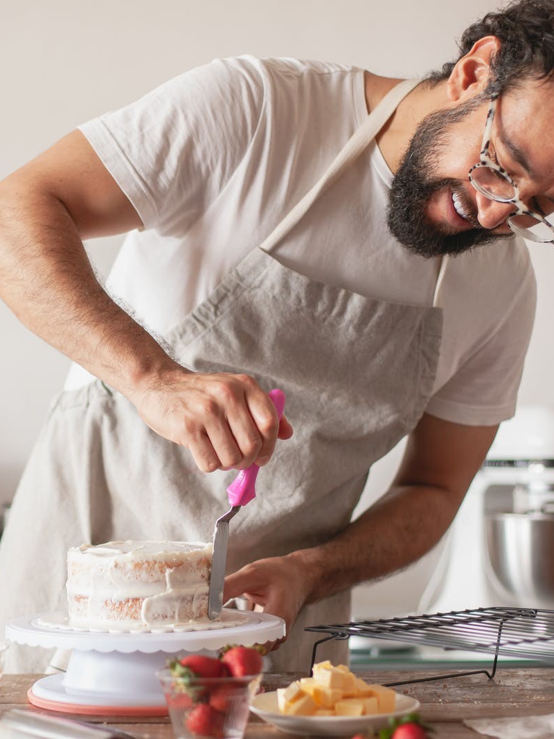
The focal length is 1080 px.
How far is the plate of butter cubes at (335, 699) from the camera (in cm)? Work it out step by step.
Edge pixels: (250, 700), (418, 701)
Real span ≈ 14.0 cm
Span in pixels = √((418 - 250)² + (701 - 700)²) = 168 px
Depth = focal length × real span / span in pixels = 1080 × 14.0 / 168 = 90.0 cm
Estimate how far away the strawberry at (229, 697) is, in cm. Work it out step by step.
Edge pixels: (208, 698), (248, 698)
Real span ≈ 3.0 cm
Span in pixels = 248 - 208 = 40 px
Depth = focal length × real span / span in pixels = 1080 × 3.0 / 40 = 81.0 cm
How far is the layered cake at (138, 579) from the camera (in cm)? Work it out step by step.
Edge pixels: (65, 584), (210, 584)
Real span ≈ 14.3 cm
Span in pixels = 210 - 65 = 145 px
Depth = focal length × real span / span in pixels = 1080 × 14.3 / 145 = 106.5 cm
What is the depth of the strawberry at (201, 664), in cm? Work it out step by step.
Edge pixels: (168, 664), (226, 668)
Real span ≈ 4.5 cm
Span in pixels = √((226 - 168)² + (668 - 664)²) = 58 px
Depth = focal length × real span / span in pixels = 1080 × 4.5 / 58 = 83.8 cm
